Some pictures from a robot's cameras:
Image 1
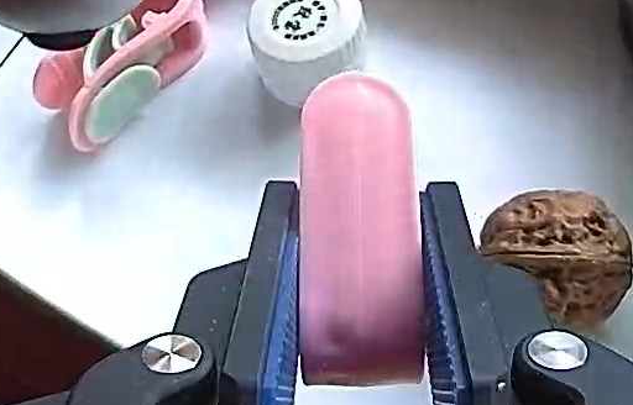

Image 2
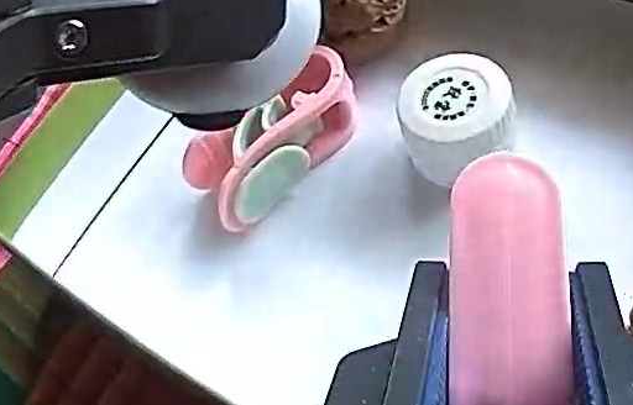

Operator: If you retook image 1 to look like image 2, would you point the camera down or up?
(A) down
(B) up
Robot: (B)
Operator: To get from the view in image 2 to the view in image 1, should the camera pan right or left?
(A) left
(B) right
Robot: (B)
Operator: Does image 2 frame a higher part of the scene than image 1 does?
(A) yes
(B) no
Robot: (A)
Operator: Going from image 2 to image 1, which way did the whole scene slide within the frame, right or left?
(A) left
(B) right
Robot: (A)
